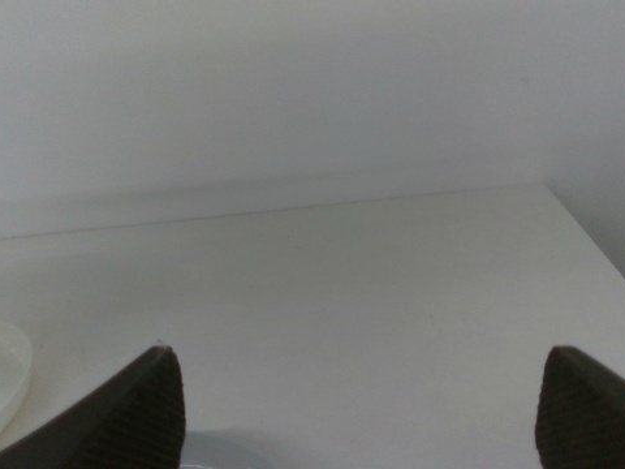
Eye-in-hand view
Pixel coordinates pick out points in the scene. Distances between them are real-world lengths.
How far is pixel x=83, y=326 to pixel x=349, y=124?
I get 0.317 m.
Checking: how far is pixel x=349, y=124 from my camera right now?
Its depth is about 0.605 m.
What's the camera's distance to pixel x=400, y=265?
Looks like 0.517 m.
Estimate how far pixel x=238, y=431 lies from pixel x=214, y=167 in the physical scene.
0.334 m
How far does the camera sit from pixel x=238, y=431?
It's roughly 0.356 m from the lens.
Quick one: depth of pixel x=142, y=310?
It's roughly 0.495 m from the lens.
